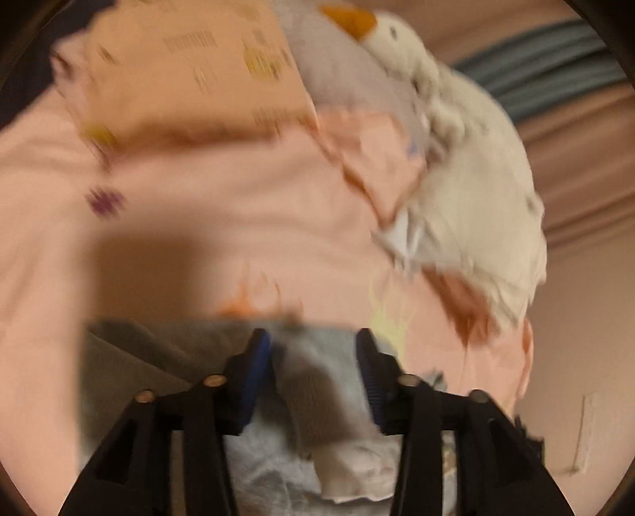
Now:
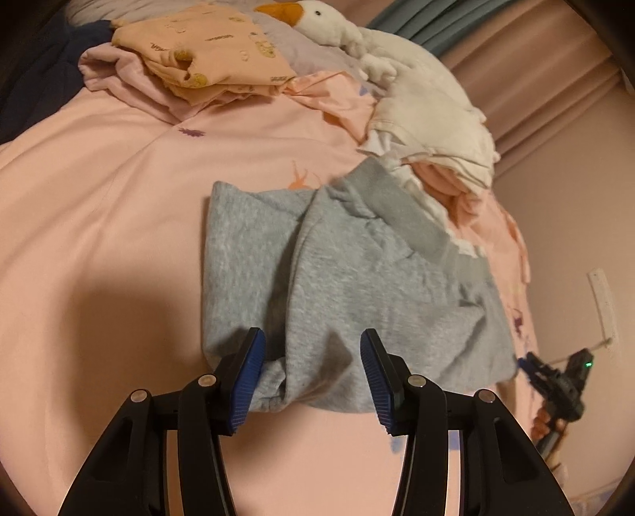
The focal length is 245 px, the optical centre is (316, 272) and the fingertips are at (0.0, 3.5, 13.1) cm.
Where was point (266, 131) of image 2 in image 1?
[233, 199]
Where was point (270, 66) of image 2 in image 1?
[263, 92]
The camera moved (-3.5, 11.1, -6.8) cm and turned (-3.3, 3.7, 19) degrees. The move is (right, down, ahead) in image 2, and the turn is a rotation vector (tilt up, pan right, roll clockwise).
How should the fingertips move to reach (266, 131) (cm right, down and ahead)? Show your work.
In image 1: (233, 199)
Lens distortion: too large to triangulate
Depth ≈ 22.6 cm
Right of the camera ≈ -5.3 cm
Down from the camera ≈ -15.1 cm
Offset = (right, down, depth) - fingertips = (-5.3, -15.1, 22.6) - (0.0, 3.5, 13.1) = (-5.3, -18.6, 9.5) cm
If I closed now, would that point be between the fingertips? no
